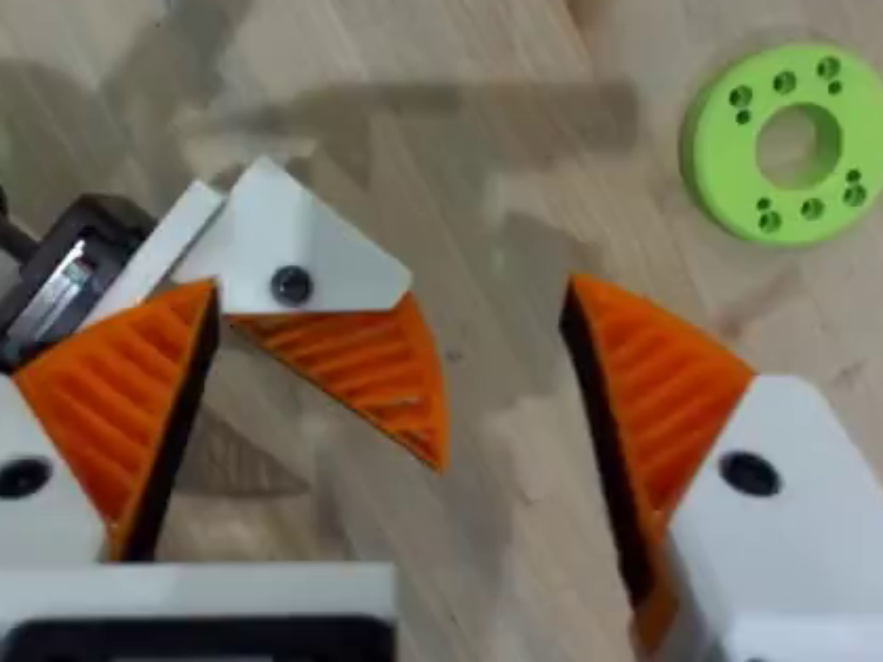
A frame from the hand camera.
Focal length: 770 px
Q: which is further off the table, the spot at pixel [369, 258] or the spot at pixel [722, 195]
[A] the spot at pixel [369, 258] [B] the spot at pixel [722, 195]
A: A
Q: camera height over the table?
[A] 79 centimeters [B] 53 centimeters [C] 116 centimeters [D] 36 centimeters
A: D
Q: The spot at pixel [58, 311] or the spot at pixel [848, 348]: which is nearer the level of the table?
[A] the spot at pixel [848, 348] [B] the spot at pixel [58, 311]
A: A
